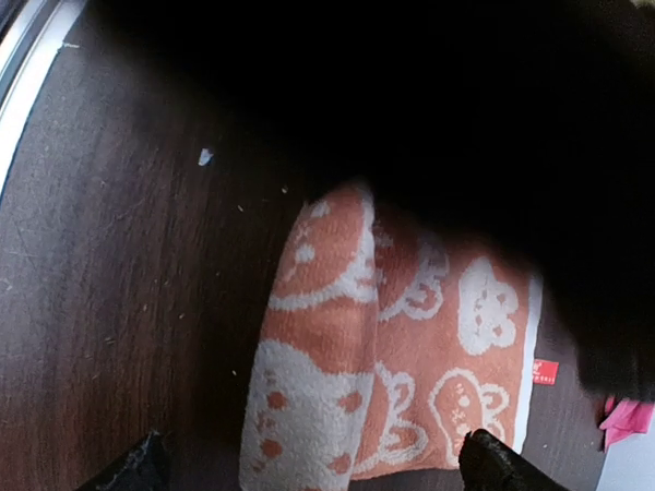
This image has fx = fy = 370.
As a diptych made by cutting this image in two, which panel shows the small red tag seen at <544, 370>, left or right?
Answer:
right
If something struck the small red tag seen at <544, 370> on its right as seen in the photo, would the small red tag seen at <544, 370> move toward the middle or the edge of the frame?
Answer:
the middle
